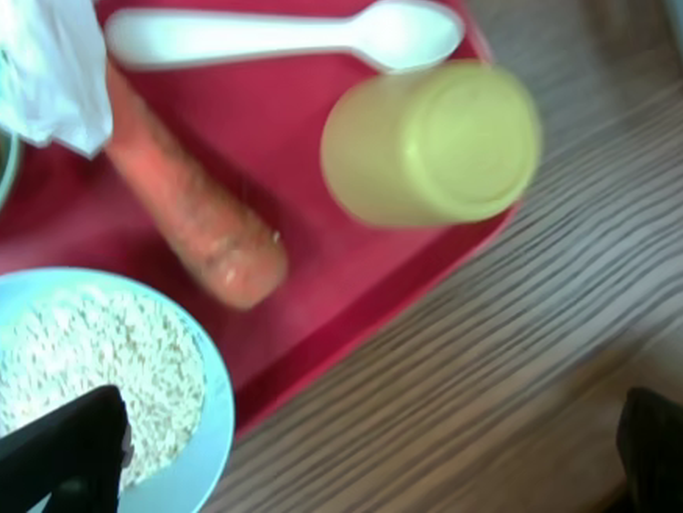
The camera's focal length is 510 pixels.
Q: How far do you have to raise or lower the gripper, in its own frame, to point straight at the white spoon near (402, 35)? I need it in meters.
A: 0.051 up
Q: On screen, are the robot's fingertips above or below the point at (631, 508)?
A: above
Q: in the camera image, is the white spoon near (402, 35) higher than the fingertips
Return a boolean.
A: true
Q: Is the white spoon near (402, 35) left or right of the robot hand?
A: right
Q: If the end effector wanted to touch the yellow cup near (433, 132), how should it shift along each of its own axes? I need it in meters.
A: 0.020 right, 0.027 up and 0.099 forward
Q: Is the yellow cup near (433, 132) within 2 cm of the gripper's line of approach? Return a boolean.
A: false
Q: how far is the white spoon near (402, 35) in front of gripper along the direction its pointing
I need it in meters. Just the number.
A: 0.185
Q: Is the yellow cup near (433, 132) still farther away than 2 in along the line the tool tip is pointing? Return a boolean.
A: true
